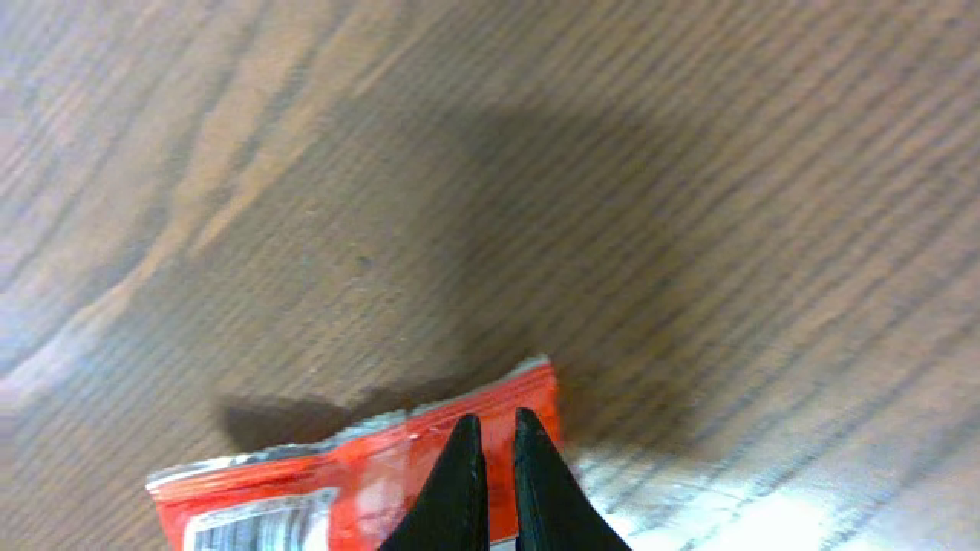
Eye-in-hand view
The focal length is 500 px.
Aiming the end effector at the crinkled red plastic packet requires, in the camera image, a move down.
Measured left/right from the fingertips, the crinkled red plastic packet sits 4.8 cm to the left.
